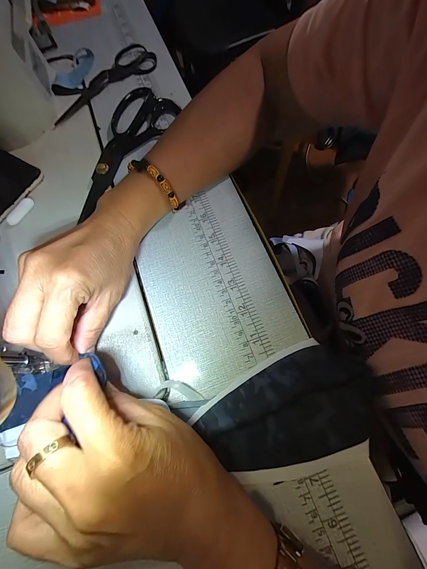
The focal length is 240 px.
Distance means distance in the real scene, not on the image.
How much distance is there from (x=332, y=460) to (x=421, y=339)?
0.112 m

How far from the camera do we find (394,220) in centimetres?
18.5

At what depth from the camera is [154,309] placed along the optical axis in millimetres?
218

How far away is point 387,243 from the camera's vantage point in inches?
7.58

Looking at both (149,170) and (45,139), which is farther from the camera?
(45,139)

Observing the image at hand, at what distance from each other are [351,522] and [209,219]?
0.261m

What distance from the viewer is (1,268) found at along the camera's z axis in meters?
0.238

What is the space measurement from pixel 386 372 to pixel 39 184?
38.8cm

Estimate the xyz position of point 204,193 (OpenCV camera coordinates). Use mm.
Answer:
(-9, -96, 253)

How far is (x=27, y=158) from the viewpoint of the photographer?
0.896 ft

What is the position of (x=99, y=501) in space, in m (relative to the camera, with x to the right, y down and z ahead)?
(-0.052, 0.099, 0.109)

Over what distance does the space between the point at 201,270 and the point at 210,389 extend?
104 millimetres

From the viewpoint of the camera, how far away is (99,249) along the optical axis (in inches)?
7.05

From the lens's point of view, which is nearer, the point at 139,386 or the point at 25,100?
the point at 139,386

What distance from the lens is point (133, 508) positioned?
11.6cm

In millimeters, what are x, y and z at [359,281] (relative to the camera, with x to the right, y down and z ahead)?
(129, -2, 213)

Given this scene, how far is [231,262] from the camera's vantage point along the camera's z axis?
0.751ft

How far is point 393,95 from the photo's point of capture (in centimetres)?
18.0

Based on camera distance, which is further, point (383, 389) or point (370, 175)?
point (370, 175)

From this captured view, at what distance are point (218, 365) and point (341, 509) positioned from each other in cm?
12.6

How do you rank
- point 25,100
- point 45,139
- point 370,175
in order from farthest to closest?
1. point 45,139
2. point 25,100
3. point 370,175

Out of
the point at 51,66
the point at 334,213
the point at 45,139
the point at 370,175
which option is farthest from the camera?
the point at 334,213

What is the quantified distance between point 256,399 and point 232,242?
0.458 ft
